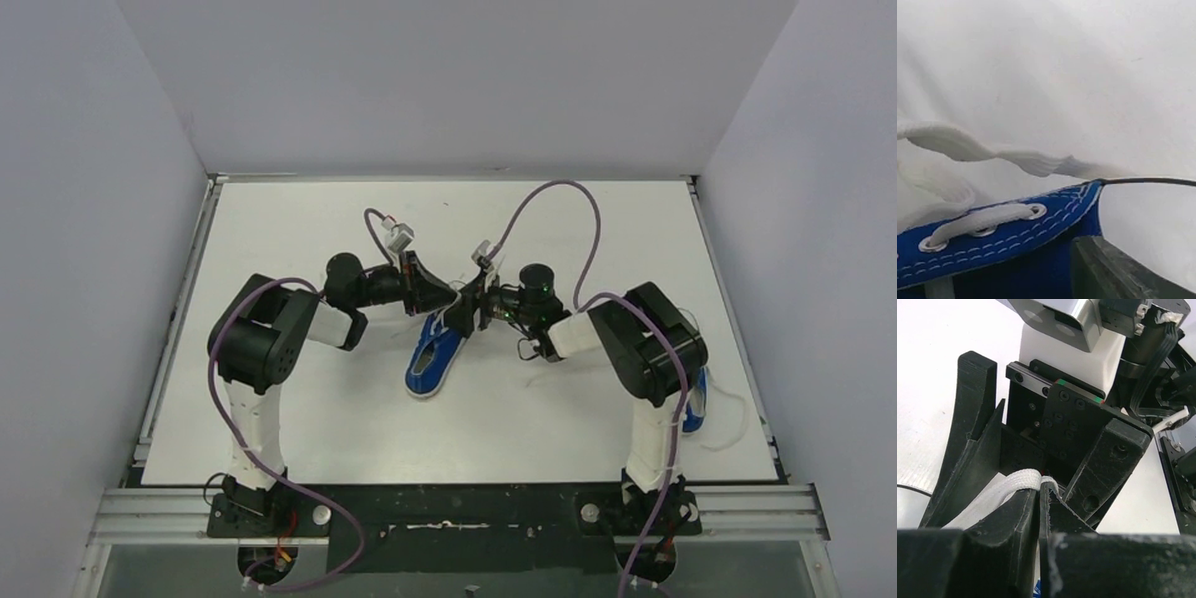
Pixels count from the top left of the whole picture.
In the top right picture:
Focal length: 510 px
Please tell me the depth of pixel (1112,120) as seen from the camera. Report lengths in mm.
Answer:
about 232 mm
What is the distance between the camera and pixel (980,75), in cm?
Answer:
about 26.1 cm
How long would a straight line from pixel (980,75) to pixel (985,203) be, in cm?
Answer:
about 7.3 cm
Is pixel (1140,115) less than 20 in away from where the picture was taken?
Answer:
yes
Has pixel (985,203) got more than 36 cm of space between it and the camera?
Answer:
no
